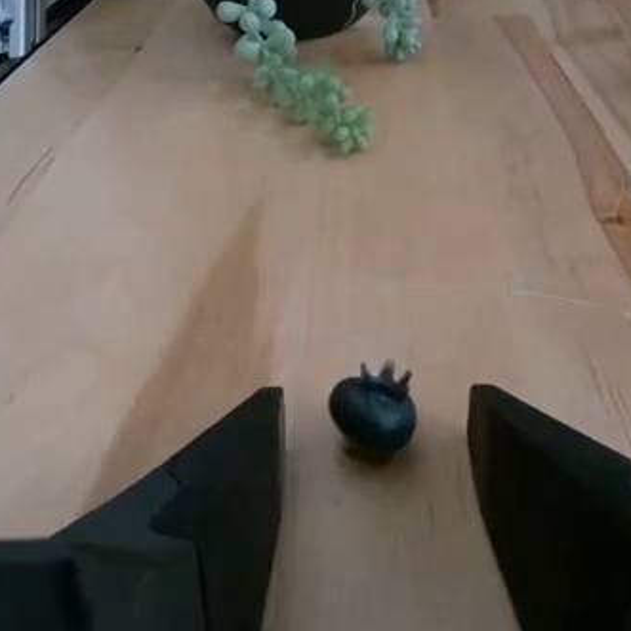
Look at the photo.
the tiny dark berry seen at <370, 416> breadth	15 mm
camera depth of the tiny dark berry seen at <370, 416>	104 mm
